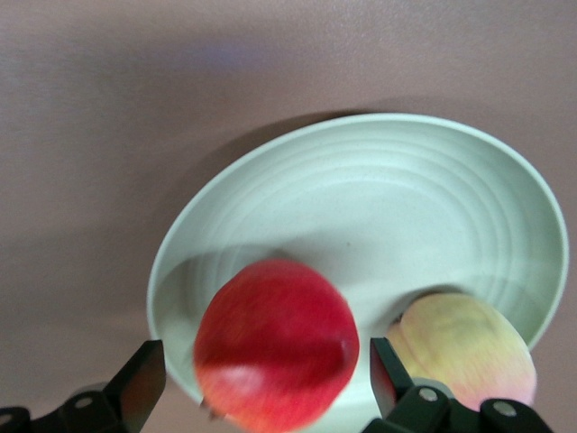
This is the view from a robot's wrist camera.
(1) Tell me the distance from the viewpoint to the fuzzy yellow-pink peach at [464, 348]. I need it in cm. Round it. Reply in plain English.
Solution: The camera is separated from the fuzzy yellow-pink peach at [464, 348] by 17 cm.
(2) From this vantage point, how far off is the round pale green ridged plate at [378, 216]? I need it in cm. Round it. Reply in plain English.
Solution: The round pale green ridged plate at [378, 216] is at a depth of 18 cm.
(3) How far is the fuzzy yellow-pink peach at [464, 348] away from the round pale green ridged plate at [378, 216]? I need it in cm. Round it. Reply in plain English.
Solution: Going straight from the fuzzy yellow-pink peach at [464, 348] to the round pale green ridged plate at [378, 216] covers 8 cm.
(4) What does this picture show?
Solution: A red fruit and a yellow-pink peach sit on a pale green plate on a plain brownish surface, with black gripper fingers at the bottom edge.
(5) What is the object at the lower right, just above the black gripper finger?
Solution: A yellow and pink peach
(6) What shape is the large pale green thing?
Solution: It is round, with a smooth curved rim.
